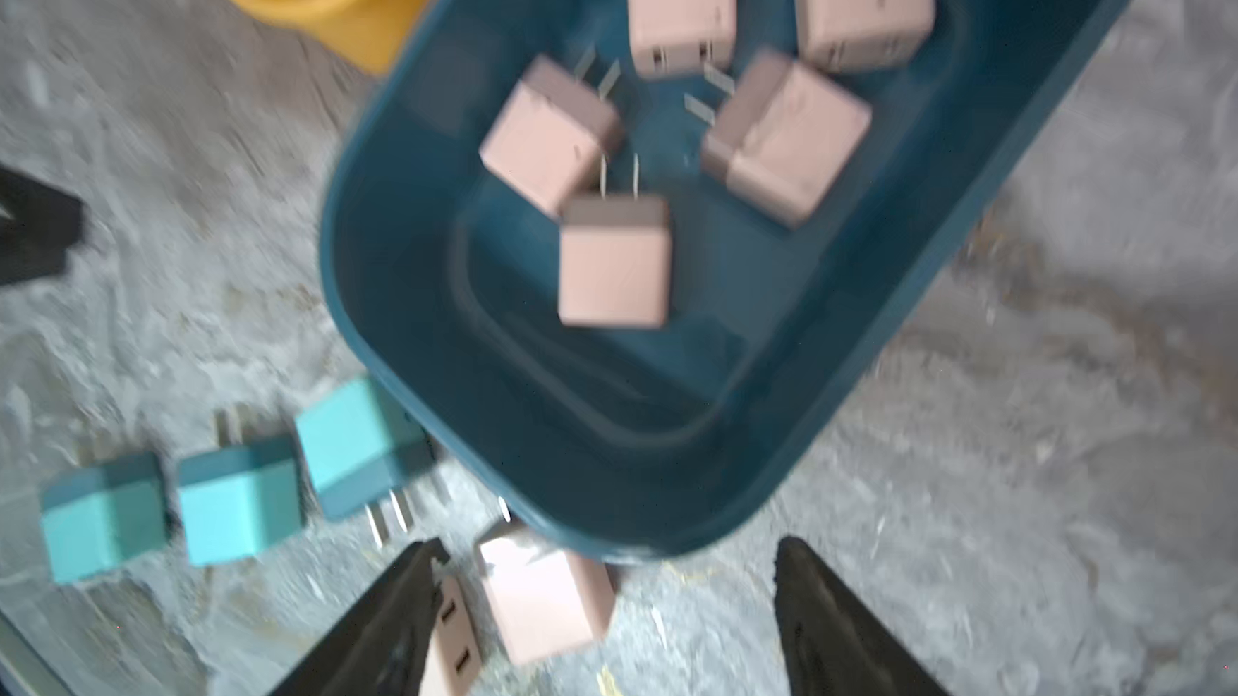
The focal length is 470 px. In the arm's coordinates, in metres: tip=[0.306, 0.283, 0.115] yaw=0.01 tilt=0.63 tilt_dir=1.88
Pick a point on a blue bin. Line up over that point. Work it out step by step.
Blue bin: pixel (633, 436)
Spot straight below the gripper: (668, 473)
Offset right in the image: about -0.016 m
Offset up in the image: about 0.012 m
Image right, in the arm's axes = (cos(yaw), sin(yaw)) = (cos(0.01), sin(0.01)) = (1.000, 0.010)
Image up, in the arm's axes = (-sin(yaw), cos(yaw)) = (-0.010, 1.000)
Move = offset right * image right + offset up * image up = -0.016 * (1.000, 0.010) + 0.012 * (-0.010, 1.000) = (-0.016, 0.012) m
New position = tip + move = (0.306, 0.283) + (-0.016, 0.012) = (0.290, 0.295) m
Length of the move = sqrt((-0.016)^2 + 0.012^2) = 0.02000 m
Lined up to begin with (within 0.02 m)? 0.02000 >= 0.02, so no
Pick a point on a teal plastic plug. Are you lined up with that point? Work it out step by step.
Teal plastic plug: pixel (238, 483)
Spot straight below the gripper: (668, 473)
Offset right in the image: about -0.187 m
Offset up in the image: about -0.010 m
Image right, in the arm's axes = (cos(yaw), sin(yaw)) = (cos(0.01), sin(0.01)) = (1.000, 0.010)
Image up, in the arm's axes = (-sin(yaw), cos(yaw)) = (-0.010, 1.000)
Move = offset right * image right + offset up * image up = -0.187 * (1.000, 0.010) + (-0.010) * (-0.010, 1.000) = (-0.187, -0.012) m
New position = tip + move = (0.306, 0.283) + (-0.187, -0.012) = (0.119, 0.271) m
Length of the move = sqrt((-0.187)^2 + (-0.012)^2) = 0.187 m
Lined up (within 0.02 m)? 0.187 >= 0.02, so no
